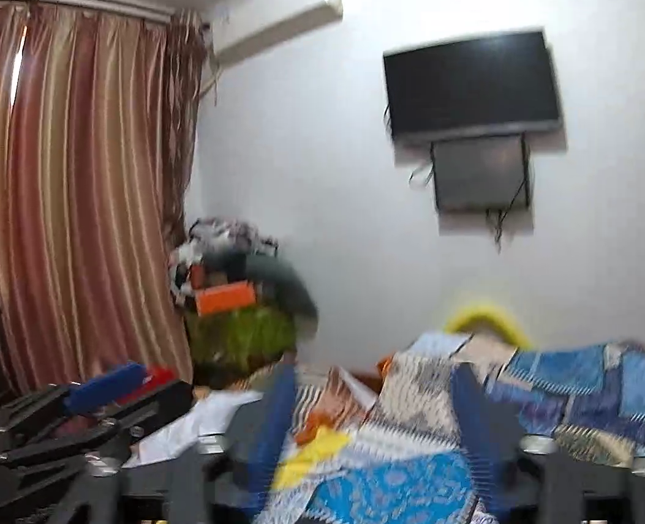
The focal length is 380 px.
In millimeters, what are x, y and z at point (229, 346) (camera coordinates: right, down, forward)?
(-454, 398, 1758)

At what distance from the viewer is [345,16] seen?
65.71 inches

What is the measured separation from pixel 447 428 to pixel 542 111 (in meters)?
1.235

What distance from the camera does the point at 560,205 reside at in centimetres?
129.3

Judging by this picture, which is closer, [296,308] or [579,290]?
[579,290]

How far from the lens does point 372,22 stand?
5.252 ft

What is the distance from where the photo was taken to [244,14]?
1.864 m

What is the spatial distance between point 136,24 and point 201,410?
2.319 meters

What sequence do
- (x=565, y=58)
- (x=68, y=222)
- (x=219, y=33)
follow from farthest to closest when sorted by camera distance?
(x=219, y=33) > (x=68, y=222) > (x=565, y=58)

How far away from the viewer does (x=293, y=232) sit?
6.690 feet

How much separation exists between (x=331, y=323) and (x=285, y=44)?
5.214 ft

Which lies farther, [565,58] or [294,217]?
[294,217]

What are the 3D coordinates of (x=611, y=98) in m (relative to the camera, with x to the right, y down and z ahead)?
(1.127, -0.684, 1.084)

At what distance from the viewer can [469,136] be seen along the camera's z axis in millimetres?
1393

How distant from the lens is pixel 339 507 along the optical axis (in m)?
0.444

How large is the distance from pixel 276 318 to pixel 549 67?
1.733m

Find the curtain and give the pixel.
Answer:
(45, 193)

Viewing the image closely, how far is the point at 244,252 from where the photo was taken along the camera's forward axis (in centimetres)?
183.7
